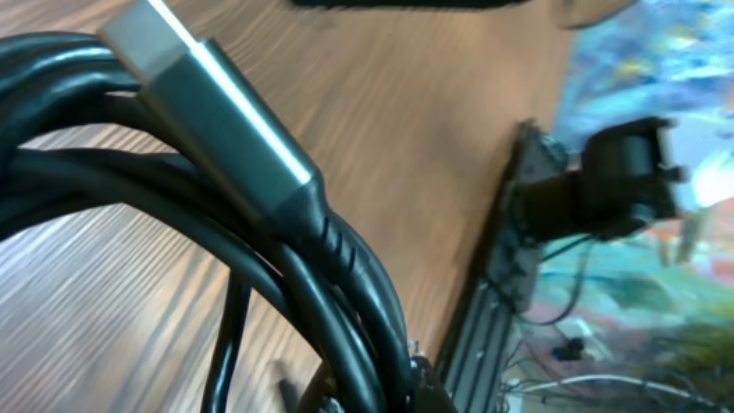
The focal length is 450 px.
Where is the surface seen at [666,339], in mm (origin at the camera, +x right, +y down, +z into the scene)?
(918, 409, 1324)

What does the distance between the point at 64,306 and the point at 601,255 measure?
128.6cm

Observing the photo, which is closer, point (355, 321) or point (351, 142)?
point (355, 321)

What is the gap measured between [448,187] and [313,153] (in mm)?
153

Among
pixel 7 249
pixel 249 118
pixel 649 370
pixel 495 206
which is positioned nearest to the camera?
pixel 249 118

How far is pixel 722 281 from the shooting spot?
3.602 feet

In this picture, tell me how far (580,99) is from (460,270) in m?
0.71

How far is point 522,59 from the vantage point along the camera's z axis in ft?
2.02

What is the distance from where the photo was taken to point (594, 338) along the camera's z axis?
147.9 centimetres

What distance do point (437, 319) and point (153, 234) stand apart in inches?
9.04

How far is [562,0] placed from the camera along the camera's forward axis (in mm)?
781

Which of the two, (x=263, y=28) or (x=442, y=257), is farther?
(x=442, y=257)

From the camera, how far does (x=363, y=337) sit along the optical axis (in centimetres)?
8.0

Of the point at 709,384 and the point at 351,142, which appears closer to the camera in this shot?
the point at 351,142

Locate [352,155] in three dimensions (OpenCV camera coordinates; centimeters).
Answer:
(-1.1, -4.1, 36.6)

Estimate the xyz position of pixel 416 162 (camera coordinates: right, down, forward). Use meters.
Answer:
(0.046, -0.041, 0.414)

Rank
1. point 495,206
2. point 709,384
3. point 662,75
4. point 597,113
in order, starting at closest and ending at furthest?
point 495,206 < point 662,75 < point 597,113 < point 709,384

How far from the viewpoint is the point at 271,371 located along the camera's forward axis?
0.28m

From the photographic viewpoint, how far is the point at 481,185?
470 mm

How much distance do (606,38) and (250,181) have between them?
37.78 inches

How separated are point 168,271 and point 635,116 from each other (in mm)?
966

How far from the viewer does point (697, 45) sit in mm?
781

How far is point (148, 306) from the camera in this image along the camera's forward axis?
0.797ft
